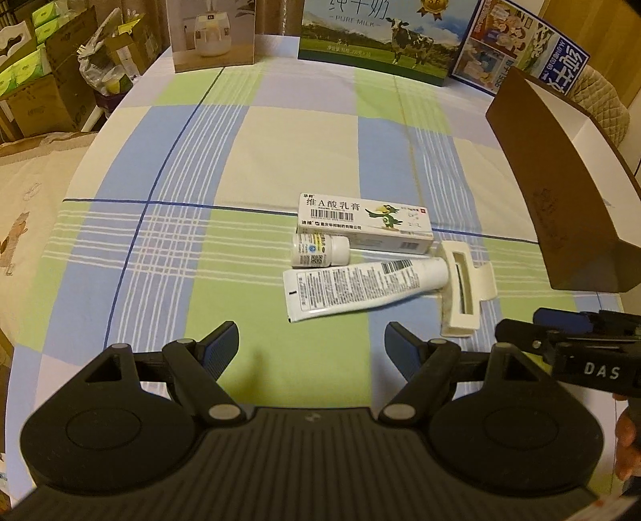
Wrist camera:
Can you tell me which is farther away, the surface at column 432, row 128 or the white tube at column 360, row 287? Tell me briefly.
The surface at column 432, row 128 is farther.
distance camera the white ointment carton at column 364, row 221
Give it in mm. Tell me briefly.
That's 259 mm.
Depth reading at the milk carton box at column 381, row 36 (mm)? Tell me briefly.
About 387 mm from the camera.
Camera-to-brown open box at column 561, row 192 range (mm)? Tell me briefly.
Estimated at 265 mm.
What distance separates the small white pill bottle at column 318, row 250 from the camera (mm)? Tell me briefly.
About 241 mm from the camera.
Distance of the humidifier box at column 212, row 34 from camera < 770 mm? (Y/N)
Y
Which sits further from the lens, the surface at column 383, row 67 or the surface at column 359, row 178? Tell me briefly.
Looks like the surface at column 383, row 67.
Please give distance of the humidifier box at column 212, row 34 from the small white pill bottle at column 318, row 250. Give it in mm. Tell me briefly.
It's about 379 mm.
